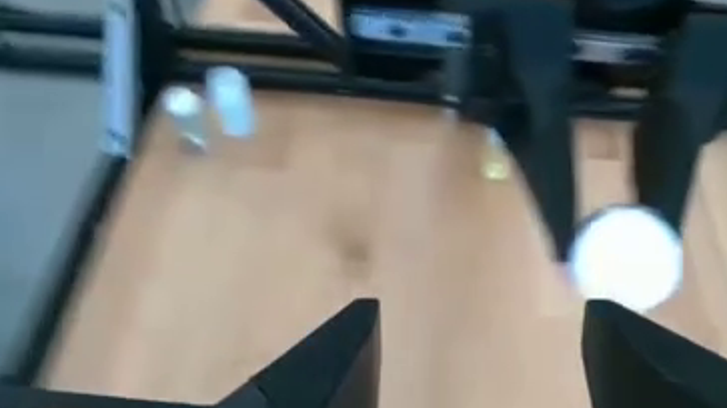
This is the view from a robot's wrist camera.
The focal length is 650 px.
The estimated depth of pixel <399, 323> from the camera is 52.6 centimetres.
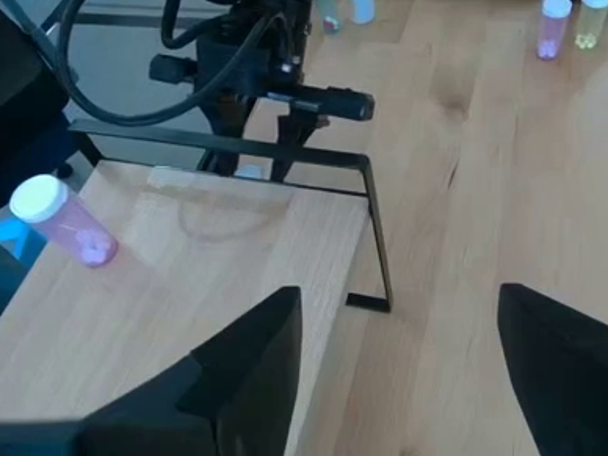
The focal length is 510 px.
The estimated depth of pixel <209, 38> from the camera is 34.6 centimetres.
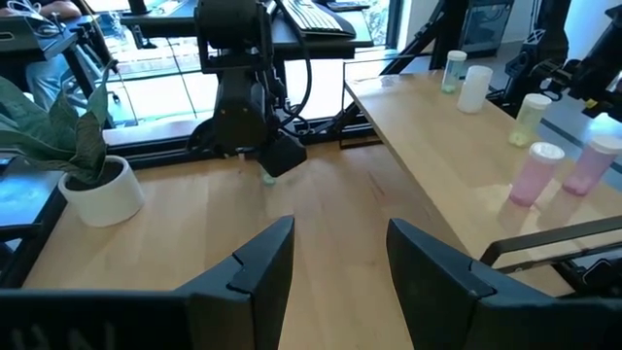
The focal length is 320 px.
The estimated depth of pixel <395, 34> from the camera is 337.2 centimetres.
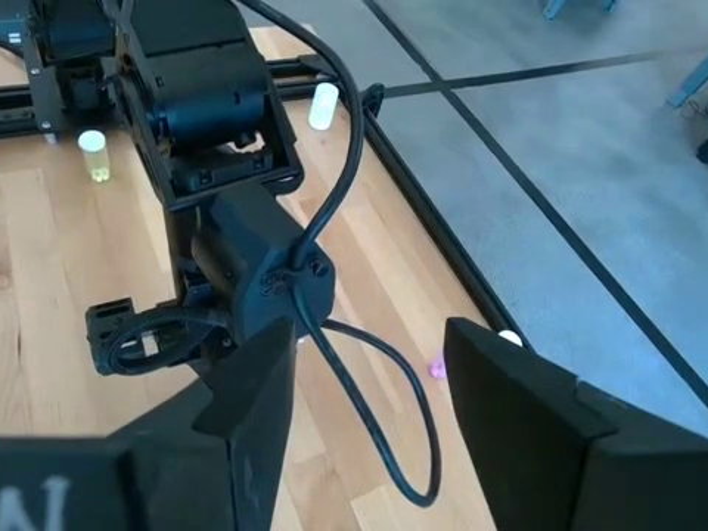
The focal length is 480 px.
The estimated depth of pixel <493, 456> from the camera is 8.4 centimetres.
